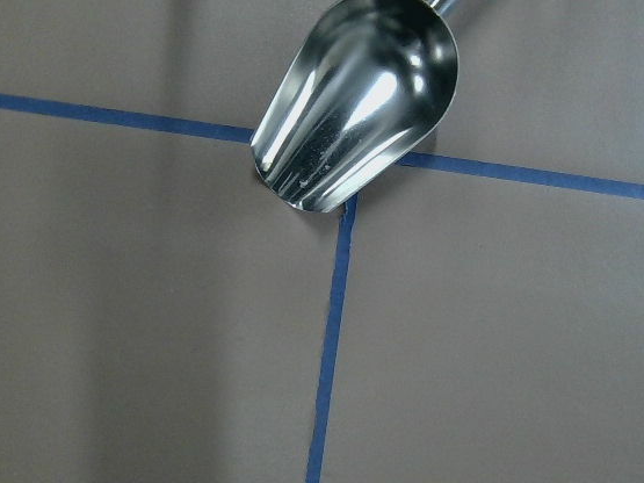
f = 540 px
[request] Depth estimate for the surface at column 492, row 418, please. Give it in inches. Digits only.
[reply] 14.9
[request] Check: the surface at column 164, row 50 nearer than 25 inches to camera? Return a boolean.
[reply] true
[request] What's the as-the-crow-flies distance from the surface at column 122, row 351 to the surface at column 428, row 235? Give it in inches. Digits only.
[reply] 8.9
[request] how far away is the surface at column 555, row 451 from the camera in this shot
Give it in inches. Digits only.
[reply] 15.0
